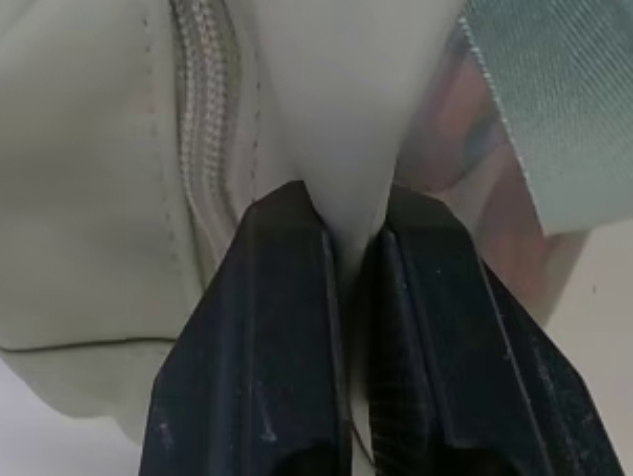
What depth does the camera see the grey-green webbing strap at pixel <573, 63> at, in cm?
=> The camera is 9.9 cm from the grey-green webbing strap at pixel <573, 63>.
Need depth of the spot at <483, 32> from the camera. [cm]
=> Depth: 9.0 cm.
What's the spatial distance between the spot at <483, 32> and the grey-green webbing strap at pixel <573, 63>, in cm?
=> Around 1.5 cm.
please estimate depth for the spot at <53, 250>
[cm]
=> Around 12.1 cm.
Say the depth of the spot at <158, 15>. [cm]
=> Around 9.7 cm.
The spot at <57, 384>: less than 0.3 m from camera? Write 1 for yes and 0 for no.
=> 1
